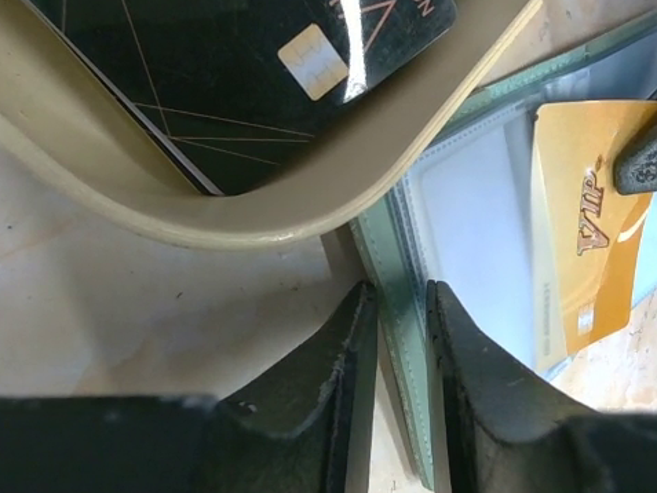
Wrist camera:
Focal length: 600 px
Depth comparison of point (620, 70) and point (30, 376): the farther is point (620, 70).
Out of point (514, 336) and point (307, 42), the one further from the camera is point (514, 336).
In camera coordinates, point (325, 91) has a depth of 0.105 meters.
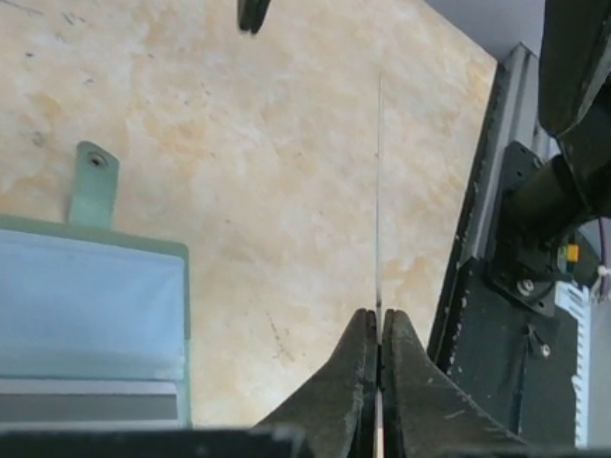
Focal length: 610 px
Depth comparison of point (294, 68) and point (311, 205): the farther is point (294, 68).
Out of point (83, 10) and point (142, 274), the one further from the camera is point (83, 10).
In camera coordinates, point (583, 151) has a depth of 0.435 meters.
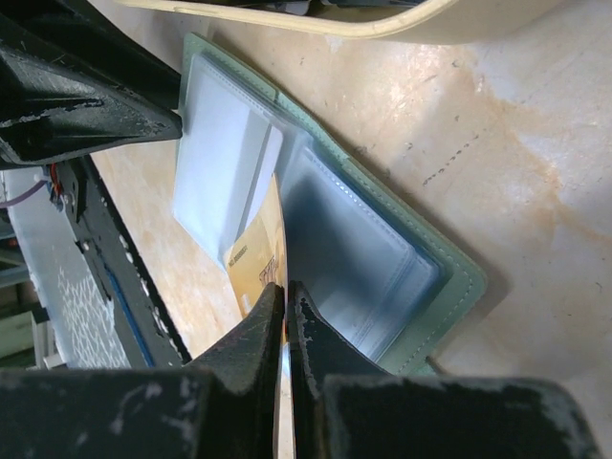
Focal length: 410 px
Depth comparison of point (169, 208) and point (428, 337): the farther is point (169, 208).
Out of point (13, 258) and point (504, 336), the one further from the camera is point (13, 258).
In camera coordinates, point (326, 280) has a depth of 0.153 meters.
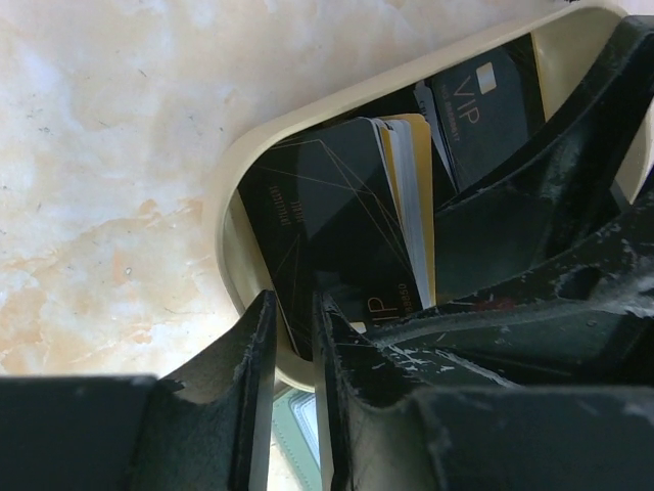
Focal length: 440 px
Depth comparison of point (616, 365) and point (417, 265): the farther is point (417, 265).
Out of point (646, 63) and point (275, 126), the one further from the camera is point (275, 126).
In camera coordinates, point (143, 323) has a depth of 0.172 meters.
